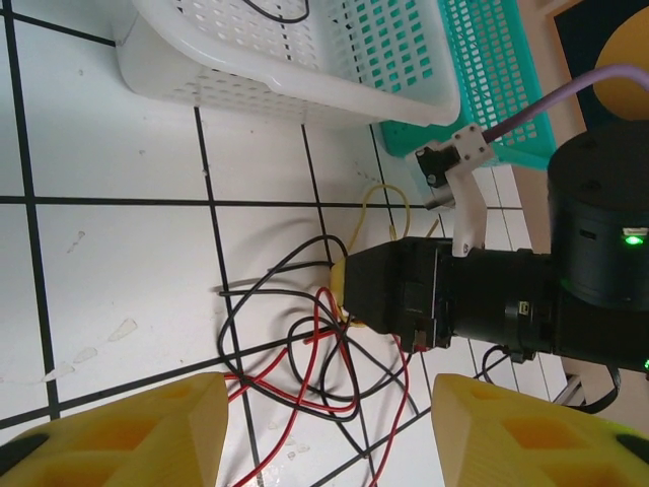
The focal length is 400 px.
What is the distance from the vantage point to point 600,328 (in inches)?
7.27

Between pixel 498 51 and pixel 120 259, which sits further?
pixel 498 51

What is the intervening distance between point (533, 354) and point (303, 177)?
208 mm

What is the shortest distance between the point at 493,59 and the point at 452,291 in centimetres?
44.4

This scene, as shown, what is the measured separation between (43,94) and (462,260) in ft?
0.80

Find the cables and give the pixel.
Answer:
(315,342)

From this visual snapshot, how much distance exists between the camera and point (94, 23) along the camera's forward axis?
23.4cm

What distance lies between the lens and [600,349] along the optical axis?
186 mm

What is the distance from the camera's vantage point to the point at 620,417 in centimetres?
66.3

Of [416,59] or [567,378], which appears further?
[567,378]

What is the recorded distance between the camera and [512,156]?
383mm

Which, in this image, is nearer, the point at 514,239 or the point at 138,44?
the point at 138,44

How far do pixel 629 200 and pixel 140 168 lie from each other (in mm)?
238

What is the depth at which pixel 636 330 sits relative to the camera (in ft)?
0.58

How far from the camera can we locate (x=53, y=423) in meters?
0.07

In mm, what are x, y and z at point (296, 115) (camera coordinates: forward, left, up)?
(303, 20, 99)

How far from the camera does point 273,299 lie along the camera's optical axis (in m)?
0.28

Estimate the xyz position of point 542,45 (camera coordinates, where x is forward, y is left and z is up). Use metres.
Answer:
(0.717, -0.396, 0.362)
